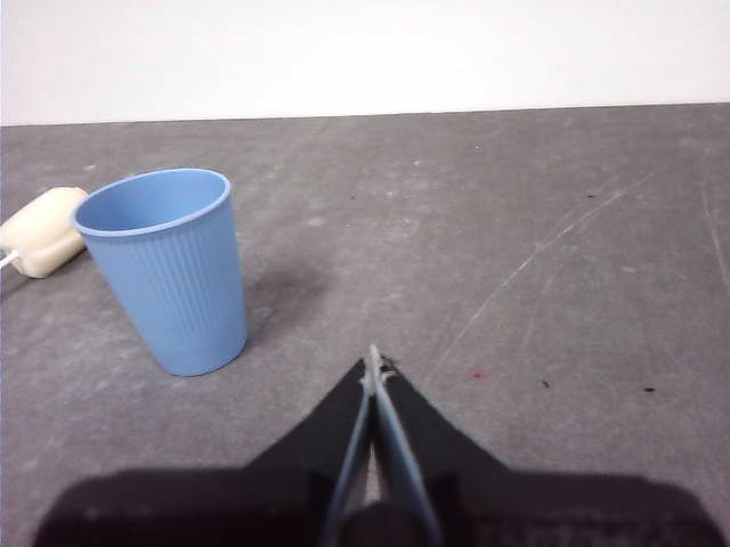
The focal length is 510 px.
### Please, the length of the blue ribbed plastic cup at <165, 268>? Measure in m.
0.125 m

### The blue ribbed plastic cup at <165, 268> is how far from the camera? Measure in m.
0.269 m

